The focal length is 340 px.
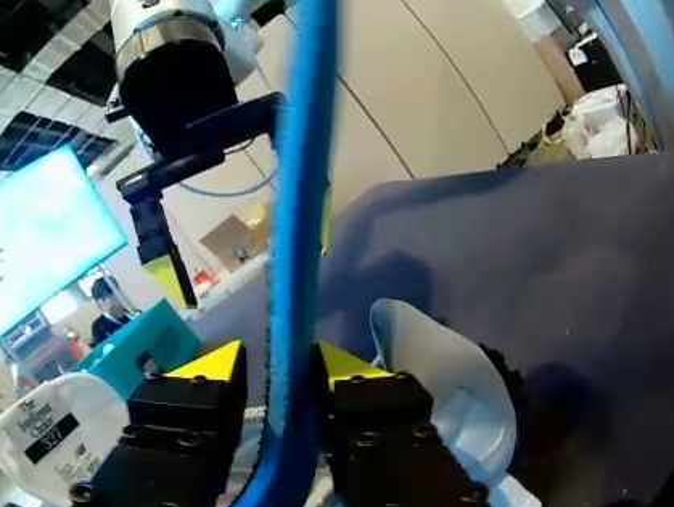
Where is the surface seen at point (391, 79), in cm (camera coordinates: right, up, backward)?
(41.4, 117.0, -210.5)

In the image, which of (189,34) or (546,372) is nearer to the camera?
(189,34)

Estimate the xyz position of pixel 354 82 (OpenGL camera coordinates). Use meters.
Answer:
(0.150, 1.128, -2.076)

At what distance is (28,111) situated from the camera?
12.243 feet

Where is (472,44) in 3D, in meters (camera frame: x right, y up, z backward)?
(1.108, 1.527, -2.100)

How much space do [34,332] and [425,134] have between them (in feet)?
12.158

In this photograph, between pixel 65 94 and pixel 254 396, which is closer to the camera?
pixel 254 396

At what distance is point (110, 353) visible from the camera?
1.334ft

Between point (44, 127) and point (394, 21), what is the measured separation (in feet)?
21.706

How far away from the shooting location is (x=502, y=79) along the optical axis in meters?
2.201

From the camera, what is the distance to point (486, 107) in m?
2.246

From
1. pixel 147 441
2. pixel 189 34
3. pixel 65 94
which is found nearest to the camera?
pixel 147 441

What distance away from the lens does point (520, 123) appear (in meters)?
2.319

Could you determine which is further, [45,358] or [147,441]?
[45,358]

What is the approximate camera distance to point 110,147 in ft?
19.764

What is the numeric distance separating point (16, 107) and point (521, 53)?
7.099m

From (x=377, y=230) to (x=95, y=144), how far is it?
312.09 inches

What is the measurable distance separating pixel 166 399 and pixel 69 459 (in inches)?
4.23

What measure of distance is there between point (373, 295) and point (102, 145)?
7.979 metres

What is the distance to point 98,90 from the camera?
4.834m

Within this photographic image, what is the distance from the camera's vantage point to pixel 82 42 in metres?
3.568

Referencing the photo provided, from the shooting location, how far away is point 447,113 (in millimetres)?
2219

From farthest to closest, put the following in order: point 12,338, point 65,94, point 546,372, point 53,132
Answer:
point 53,132 > point 65,94 > point 12,338 > point 546,372
